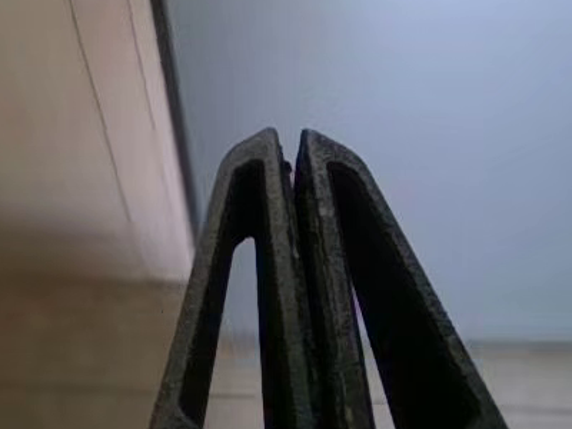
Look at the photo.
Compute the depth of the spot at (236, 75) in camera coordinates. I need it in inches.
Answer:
29.3 inches
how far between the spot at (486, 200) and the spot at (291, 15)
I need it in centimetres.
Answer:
29.5 centimetres
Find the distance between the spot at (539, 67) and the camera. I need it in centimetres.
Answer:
73.4 centimetres
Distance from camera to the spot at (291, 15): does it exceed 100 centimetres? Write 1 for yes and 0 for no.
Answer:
0
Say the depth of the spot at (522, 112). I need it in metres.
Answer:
0.779 metres
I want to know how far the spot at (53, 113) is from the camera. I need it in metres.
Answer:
0.910 metres
